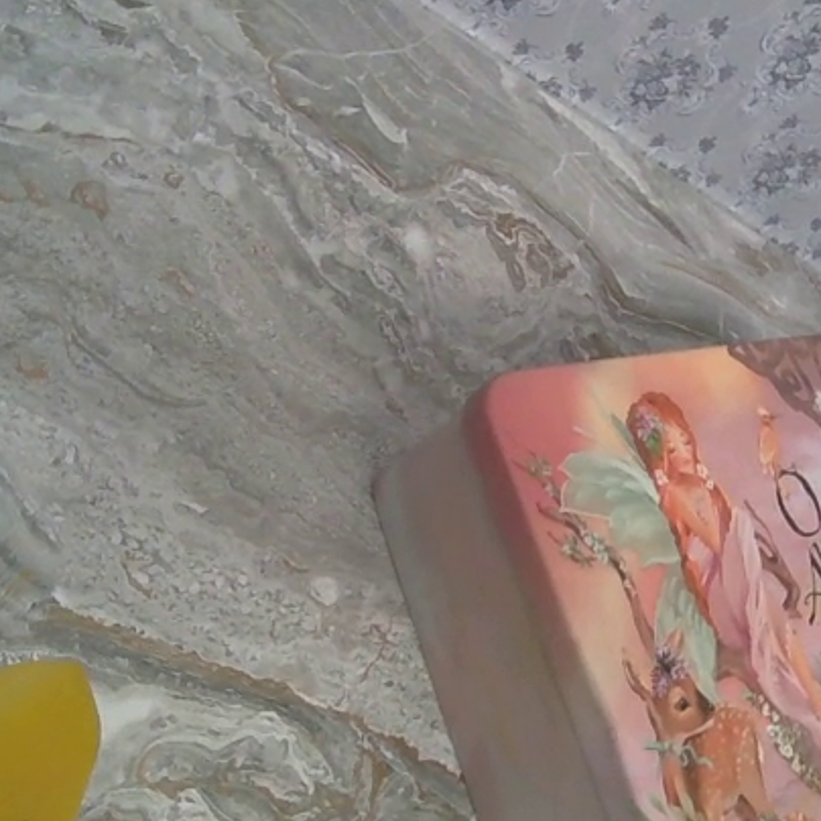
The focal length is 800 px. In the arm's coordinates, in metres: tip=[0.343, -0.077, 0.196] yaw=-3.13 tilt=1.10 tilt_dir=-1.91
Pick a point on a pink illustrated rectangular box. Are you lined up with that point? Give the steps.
Pink illustrated rectangular box: pixel (679, 563)
Spot straight below the gripper: (136, 810)
Error right in the image: about 0.135 m
Error up in the image: about 0.073 m
Image right, in the arm's axes = (cos(yaw), sin(yaw)) = (cos(-3.13), sin(-3.13)) = (-1.000, -0.012)
Image up, in the arm's axes = (-sin(yaw), cos(yaw)) = (0.012, -1.000)
Move = error right * image right + error up * image up = 0.135 * (-1.000, -0.012) + 0.073 * (0.012, -1.000) = (-0.134, -0.075) m
Goal = tip + move = (0.343, -0.077) + (-0.134, -0.075) = (0.209, -0.152) m
Length of the move = sqrt((-0.134)^2 + (-0.075)^2) = 0.154 m
Lined up (within 0.02 m)? 0.154 >= 0.02, so no
